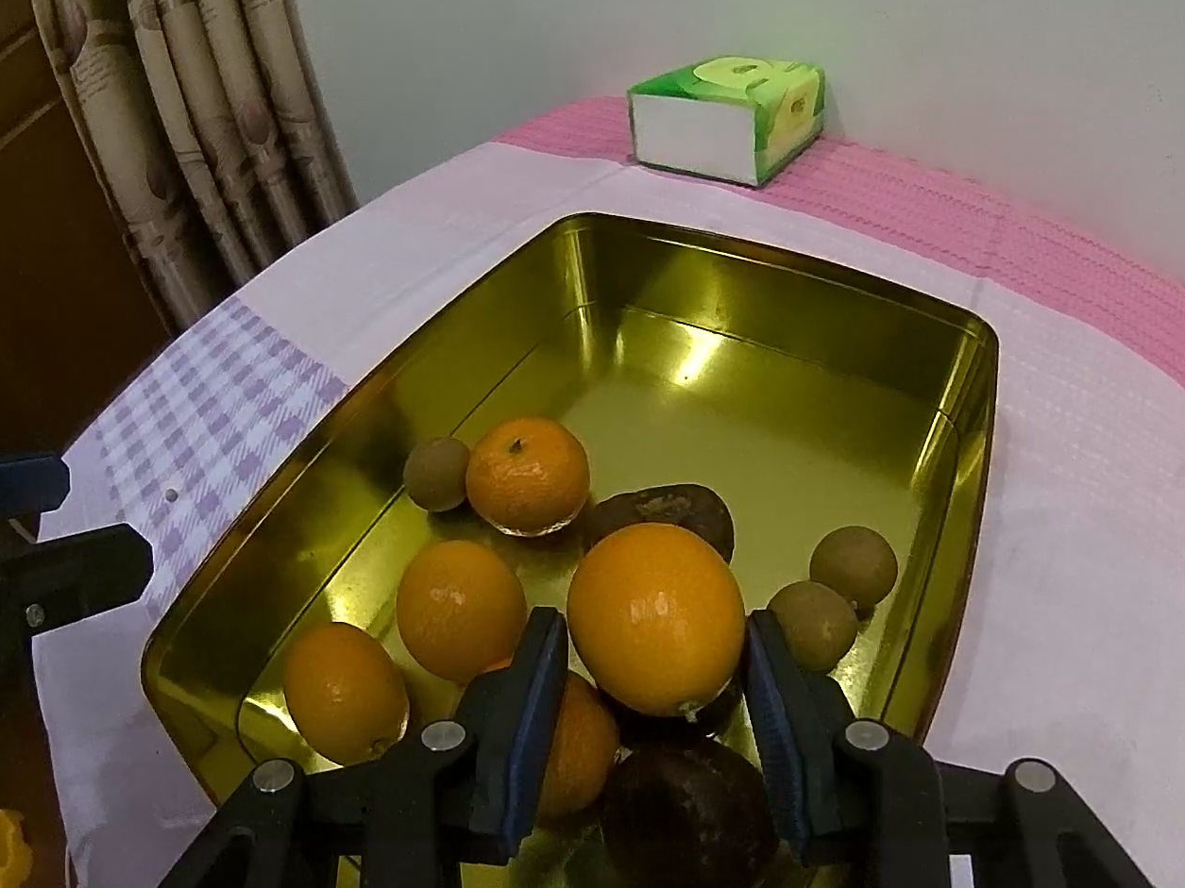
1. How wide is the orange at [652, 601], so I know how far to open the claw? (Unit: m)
approx. 0.032 metres
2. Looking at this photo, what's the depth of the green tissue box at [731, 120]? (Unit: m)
approx. 0.304 metres
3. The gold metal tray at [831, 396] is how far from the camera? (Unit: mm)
approx. 211 millimetres
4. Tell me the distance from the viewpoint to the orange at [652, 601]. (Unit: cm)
approx. 10.1 centimetres
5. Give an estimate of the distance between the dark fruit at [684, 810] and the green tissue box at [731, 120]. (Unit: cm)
approx. 35.0 centimetres
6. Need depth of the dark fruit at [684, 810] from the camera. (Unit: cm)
approx. 10.5 centimetres
